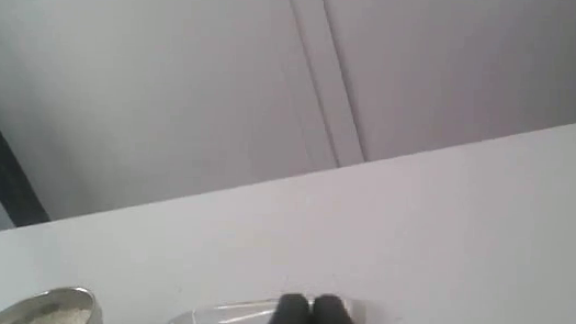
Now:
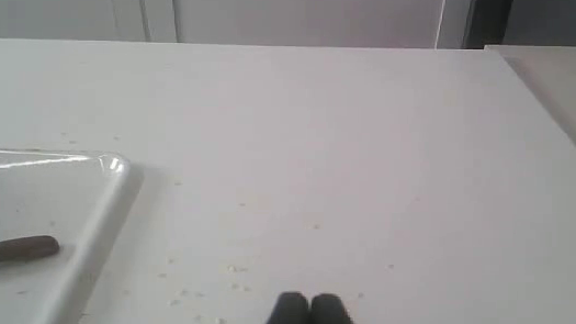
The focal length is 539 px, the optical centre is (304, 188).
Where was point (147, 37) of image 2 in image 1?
[337, 159]
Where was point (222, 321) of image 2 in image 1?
out of view
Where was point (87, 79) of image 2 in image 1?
[296, 217]
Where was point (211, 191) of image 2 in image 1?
out of view
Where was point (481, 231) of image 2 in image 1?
out of view
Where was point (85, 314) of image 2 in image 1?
out of view
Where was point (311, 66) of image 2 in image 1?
[505, 163]
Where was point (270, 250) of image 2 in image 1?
out of view
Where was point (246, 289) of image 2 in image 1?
out of view
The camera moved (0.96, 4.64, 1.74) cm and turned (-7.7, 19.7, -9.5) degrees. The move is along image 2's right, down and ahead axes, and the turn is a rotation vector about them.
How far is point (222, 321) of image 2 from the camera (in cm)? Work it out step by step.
In image 1: out of view, so can't triangulate
Estimated depth ≈ 30.4 cm
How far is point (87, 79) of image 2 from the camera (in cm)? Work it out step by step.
In image 1: (296, 217)
Lens distortion: small
Corrected for the turn = (296, 217) rotated by (7.7, -19.7, 9.5) degrees = (103, 125)
Disparity in y = 125 − 79 = 46 px
Pixels from centre = 125 − 188 = -63 px
Depth = (focal length × move down − pixels from centre × move ahead) / disparity = (539 × 4.64 − (-63) × 1.74) / 46 = (2500.96 − (-109.62)) / 46 = 2610.58 / 46 = 56.8 cm
